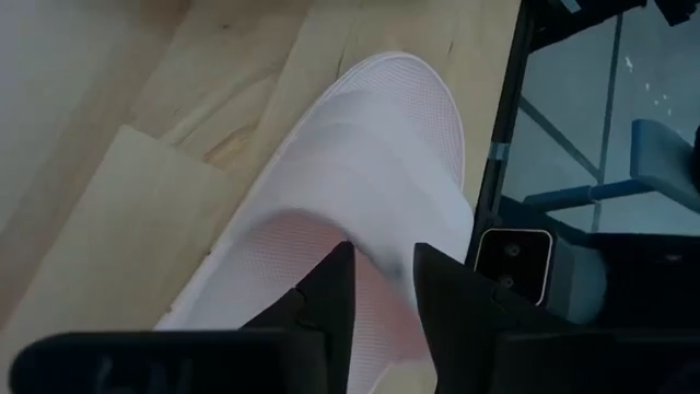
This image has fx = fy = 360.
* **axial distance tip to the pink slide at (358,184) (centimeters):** 5.4
